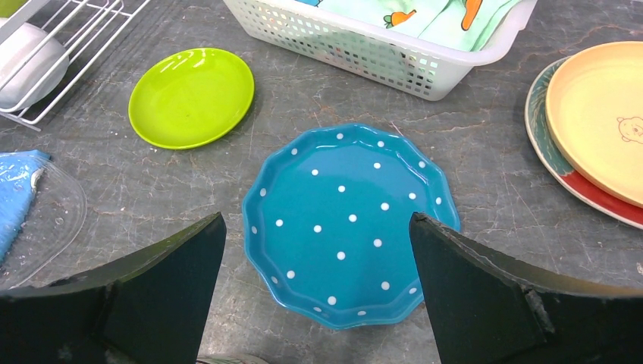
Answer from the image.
### How far do I shift left or right to line up with the lime-green plate located at column 190, row 100? Round it.
left: 16 cm

### tcp to the lime-green plate located at column 190, row 100 along the approach axis, how far
Round it.
about 25 cm

### From the tips of the fingers, how far is it to the white bowl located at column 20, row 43? Round it.
about 43 cm

### How far forward must the end effector still travel before its fingertips draw level with the blue dotted scalloped plate located at column 342, row 186? Round it.
about 12 cm

### For alignment with the blue dotted scalloped plate located at column 342, row 186, would you move the gripper left or right?
right

